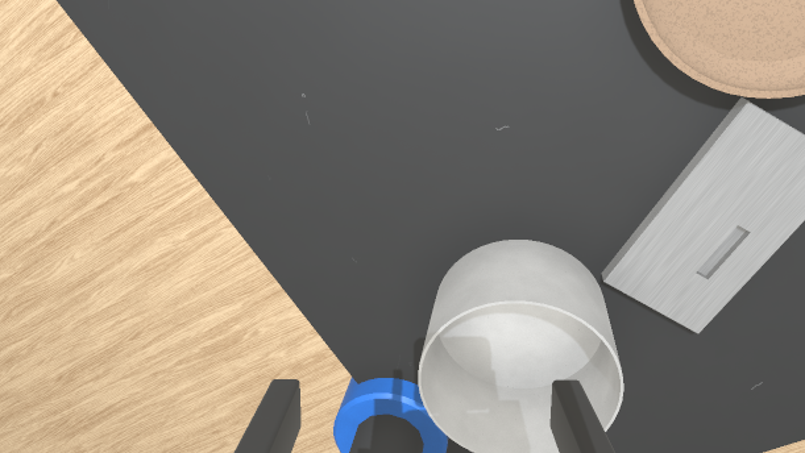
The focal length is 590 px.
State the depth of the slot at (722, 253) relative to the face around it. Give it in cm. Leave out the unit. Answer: 0.5
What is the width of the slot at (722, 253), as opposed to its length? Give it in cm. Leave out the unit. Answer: 0.9
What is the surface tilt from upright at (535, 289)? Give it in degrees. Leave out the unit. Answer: 0
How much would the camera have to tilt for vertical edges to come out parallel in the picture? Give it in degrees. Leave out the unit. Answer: 62
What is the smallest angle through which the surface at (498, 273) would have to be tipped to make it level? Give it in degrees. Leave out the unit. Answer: 90
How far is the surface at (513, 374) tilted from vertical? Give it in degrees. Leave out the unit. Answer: 90
